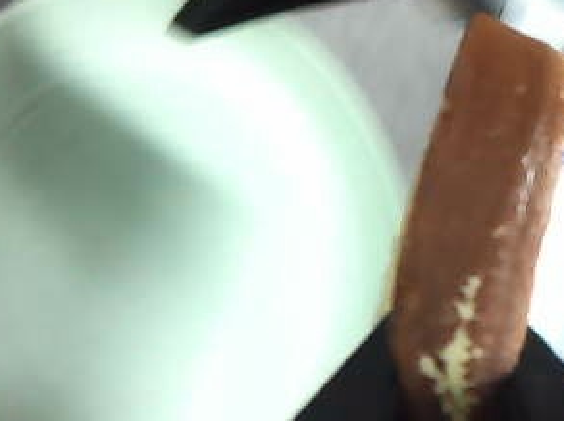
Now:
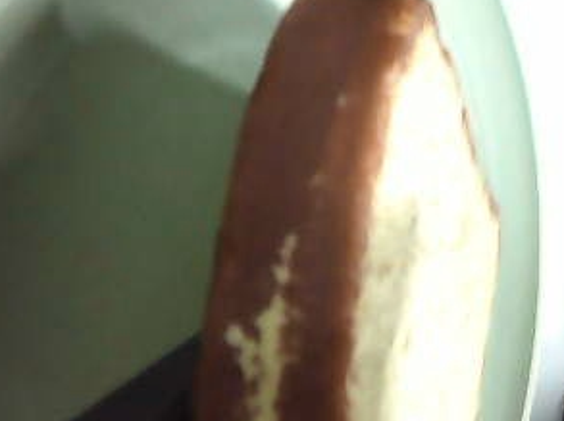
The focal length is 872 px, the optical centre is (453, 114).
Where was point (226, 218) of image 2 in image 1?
moved
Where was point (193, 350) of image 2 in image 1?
on the gripper
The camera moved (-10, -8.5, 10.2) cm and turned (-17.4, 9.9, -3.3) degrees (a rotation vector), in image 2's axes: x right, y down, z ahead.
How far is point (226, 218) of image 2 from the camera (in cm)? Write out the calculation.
Same point in image 1: it moved, so can't triangulate
Depth by eye ≈ 8.3 cm
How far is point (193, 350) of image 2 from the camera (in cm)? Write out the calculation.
Same point in image 1: it moves with the camera, so can't triangulate
Depth by eye ≈ 10.5 cm
